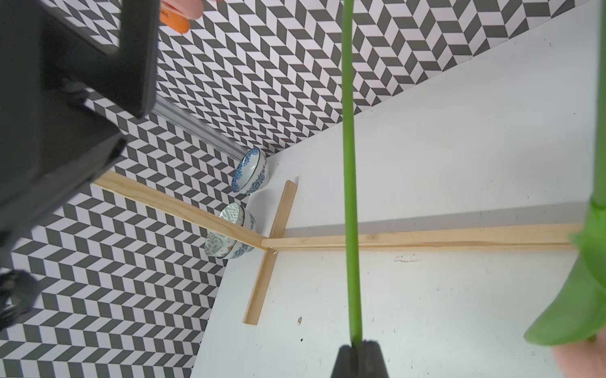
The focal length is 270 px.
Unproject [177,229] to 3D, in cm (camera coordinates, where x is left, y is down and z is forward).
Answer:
(27.9, 8.9, 66.4)

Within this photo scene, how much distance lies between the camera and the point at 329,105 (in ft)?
1.821

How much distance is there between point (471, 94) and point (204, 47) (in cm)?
45.4

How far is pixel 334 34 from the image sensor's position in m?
0.429

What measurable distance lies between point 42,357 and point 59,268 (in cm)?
13.3

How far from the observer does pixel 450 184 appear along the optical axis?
1.026 ft

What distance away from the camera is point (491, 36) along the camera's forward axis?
35.1cm

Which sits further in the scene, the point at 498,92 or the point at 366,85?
the point at 366,85

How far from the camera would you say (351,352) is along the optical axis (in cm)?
8.3

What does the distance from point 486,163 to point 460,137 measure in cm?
5.4

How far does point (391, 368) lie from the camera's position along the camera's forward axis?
279 mm

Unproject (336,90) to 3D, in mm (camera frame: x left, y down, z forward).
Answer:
(-67, -173, 516)

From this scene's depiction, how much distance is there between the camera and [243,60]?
52.5 centimetres

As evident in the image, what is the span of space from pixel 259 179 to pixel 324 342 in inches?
15.75

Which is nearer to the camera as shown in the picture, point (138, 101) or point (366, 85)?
point (138, 101)

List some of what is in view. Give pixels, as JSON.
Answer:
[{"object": "pink peg", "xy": [180, 1]}]

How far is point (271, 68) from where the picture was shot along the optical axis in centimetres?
52.0
